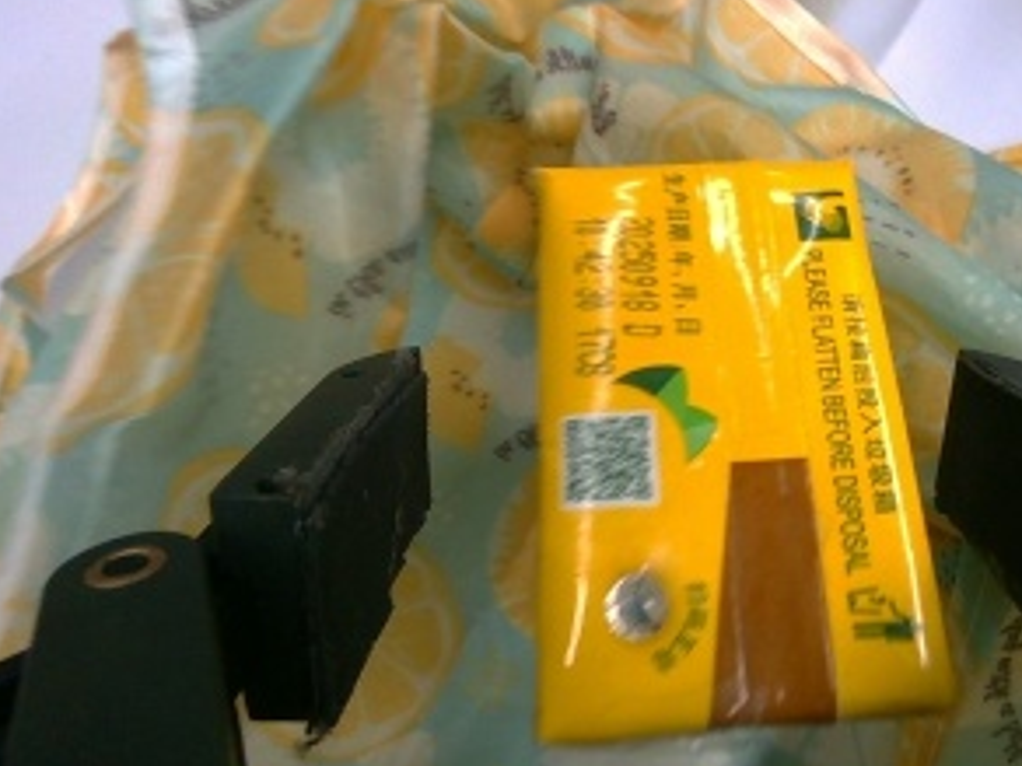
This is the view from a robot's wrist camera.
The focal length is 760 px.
<question>How long is the yellow juice carton, as best you can tell?</question>
<answer>approximately 61 millimetres</answer>
<question>Before I do anything, I need to know how wide the yellow juice carton is.</question>
<answer>approximately 38 millimetres</answer>
<question>Quick one: depth of the yellow juice carton?</question>
<answer>approximately 74 millimetres</answer>
